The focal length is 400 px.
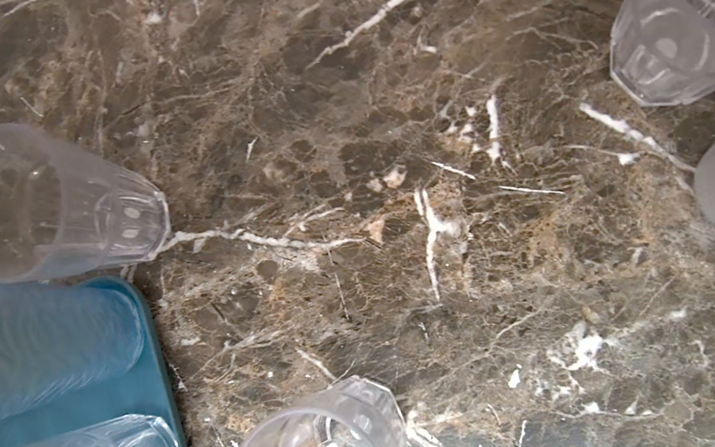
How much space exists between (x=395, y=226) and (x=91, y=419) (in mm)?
276

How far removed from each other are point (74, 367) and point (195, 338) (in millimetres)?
73

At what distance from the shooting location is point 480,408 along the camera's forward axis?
0.244 meters

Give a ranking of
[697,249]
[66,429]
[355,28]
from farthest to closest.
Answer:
[66,429], [355,28], [697,249]

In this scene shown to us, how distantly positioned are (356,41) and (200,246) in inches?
7.07

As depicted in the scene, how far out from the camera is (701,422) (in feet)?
0.684

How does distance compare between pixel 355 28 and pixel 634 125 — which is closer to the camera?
pixel 634 125

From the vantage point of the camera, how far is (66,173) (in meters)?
0.240

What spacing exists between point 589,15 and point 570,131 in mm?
69

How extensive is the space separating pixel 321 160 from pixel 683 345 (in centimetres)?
25.6

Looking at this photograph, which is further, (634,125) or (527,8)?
(527,8)

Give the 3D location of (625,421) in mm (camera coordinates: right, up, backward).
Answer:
(165, -113, -220)

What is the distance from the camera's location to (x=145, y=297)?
0.321m

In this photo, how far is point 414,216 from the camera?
0.268 meters

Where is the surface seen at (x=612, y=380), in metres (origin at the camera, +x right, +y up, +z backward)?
(0.158, -0.091, -0.224)

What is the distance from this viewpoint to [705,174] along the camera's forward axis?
210mm

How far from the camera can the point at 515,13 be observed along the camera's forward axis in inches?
10.37

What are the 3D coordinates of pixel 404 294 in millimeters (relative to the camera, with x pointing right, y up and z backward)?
(33, -46, -266)

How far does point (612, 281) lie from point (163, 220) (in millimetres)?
316

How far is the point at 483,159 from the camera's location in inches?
10.22

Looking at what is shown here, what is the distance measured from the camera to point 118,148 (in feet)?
1.114

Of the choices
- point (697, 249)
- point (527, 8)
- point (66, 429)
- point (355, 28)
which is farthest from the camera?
point (66, 429)

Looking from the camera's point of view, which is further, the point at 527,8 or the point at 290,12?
the point at 290,12
